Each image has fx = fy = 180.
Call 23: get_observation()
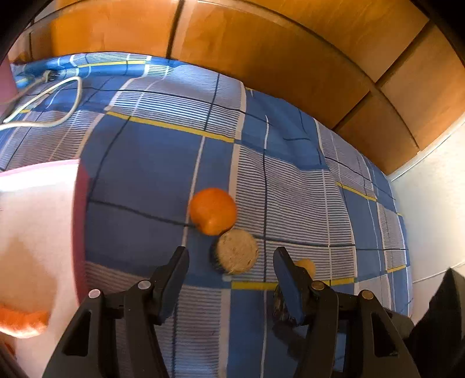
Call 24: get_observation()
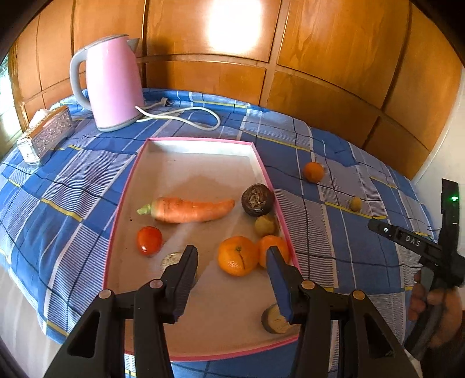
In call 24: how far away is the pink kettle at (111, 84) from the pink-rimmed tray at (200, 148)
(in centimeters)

Best guess: 27.3 cm.

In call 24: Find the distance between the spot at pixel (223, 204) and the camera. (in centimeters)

21.9 cm or so.

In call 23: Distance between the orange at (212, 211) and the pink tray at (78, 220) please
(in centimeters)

That's roughly 10.8 cm.

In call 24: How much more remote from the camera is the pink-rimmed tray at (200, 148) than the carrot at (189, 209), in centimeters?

By about 10.0 cm.

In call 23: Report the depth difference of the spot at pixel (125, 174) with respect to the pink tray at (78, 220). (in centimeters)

4.7 cm, approximately.

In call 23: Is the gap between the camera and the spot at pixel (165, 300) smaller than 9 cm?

yes

